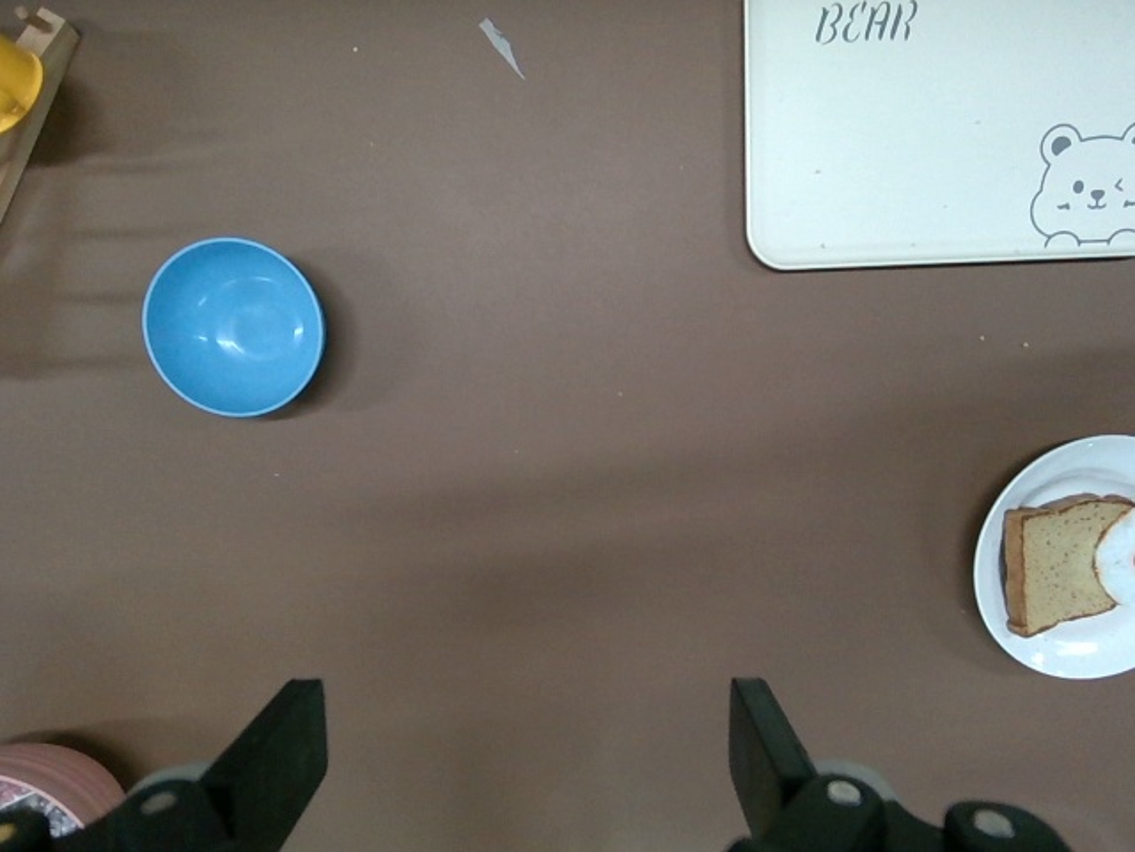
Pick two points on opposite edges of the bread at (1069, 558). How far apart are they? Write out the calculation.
Real span ≈ 11.1 cm
Edge pixels: (1069, 499), (1069, 620)
Span in the image = 620 - 499 = 121 px
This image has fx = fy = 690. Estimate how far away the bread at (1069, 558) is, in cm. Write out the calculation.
Depth = focal length · real span / span in the image = 690 · 11.1 / 121 = 63.3 cm
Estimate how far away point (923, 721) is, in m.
0.65
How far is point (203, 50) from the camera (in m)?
0.53
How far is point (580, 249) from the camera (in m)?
0.57
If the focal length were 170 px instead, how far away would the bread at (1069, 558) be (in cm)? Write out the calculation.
Depth = focal length · real span / span in the image = 170 · 11.1 / 121 = 15.6 cm
